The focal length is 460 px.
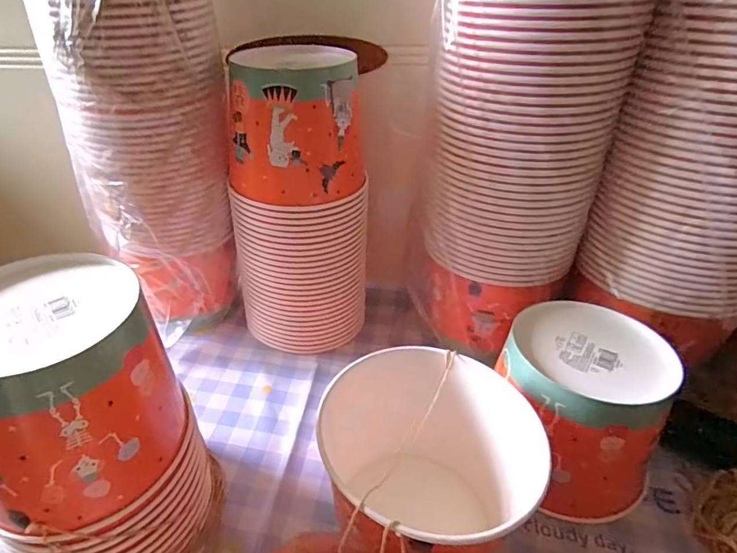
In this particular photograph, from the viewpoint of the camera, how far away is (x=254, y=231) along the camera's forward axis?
527 mm

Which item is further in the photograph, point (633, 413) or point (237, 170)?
point (237, 170)

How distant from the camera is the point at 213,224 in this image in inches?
21.44

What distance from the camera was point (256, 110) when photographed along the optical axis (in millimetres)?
453

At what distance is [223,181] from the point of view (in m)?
0.54

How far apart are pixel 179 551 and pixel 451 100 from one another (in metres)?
0.46

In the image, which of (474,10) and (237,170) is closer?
(474,10)

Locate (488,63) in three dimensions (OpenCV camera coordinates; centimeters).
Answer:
(9.8, -17.7, 39.9)

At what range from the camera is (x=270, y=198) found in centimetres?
49.1

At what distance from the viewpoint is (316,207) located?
0.51 meters

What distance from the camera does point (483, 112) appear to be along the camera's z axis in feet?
1.38

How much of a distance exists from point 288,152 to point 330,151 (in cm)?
4.4

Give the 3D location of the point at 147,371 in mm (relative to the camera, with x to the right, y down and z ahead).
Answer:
(-153, 65, 306)

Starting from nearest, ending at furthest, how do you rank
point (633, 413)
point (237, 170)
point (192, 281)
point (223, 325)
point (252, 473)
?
point (633, 413) → point (252, 473) → point (237, 170) → point (192, 281) → point (223, 325)

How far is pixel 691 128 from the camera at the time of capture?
0.39m

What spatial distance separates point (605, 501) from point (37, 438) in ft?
1.48

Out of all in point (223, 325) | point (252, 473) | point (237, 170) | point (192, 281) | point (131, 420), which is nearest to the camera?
point (131, 420)

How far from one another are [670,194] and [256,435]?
0.45 m

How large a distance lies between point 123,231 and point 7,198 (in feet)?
2.41

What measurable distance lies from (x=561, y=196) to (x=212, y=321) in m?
0.45

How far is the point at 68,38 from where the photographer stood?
0.39 meters

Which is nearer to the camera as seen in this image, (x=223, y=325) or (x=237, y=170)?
(x=237, y=170)

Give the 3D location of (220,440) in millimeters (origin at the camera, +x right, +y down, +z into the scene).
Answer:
(-158, 174, 479)
